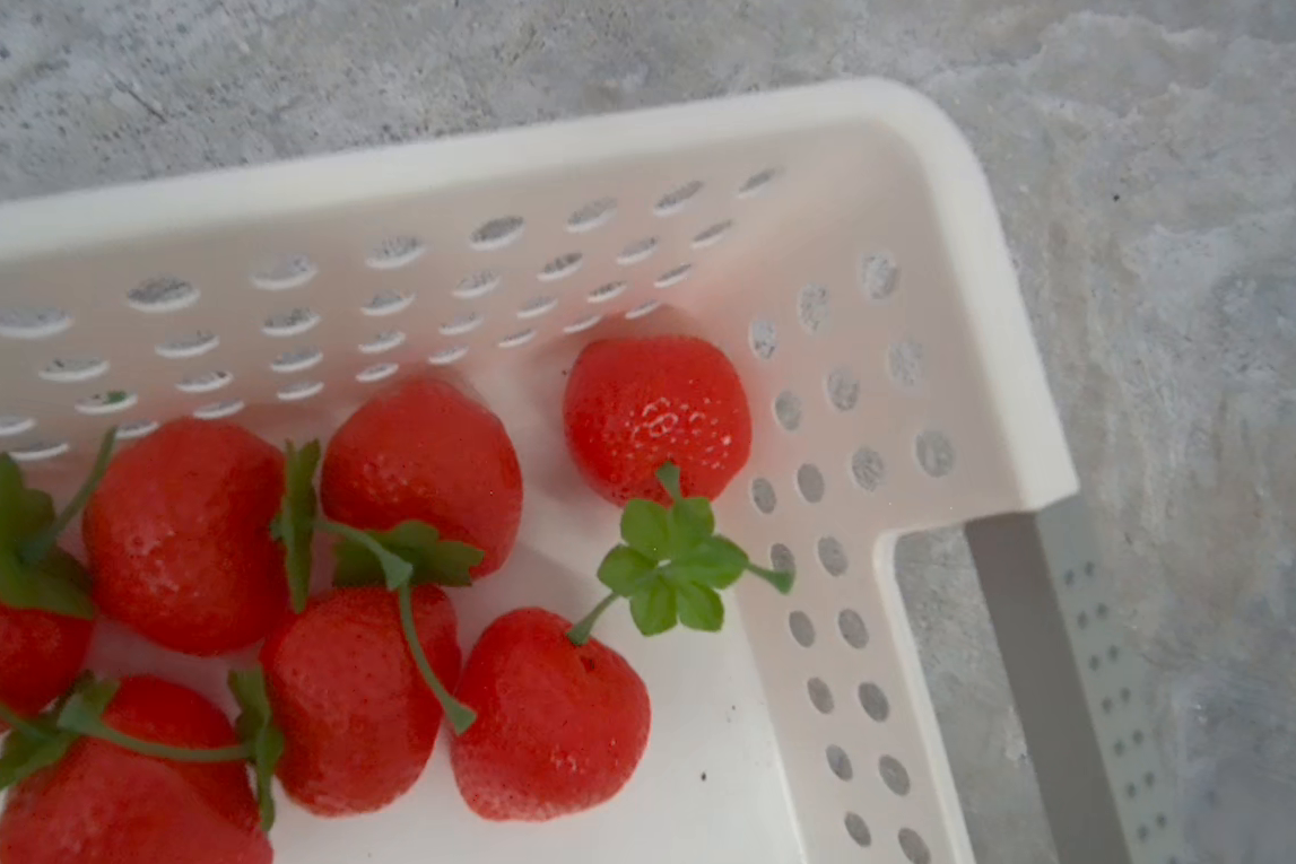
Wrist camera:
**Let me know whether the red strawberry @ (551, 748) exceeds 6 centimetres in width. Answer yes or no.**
no

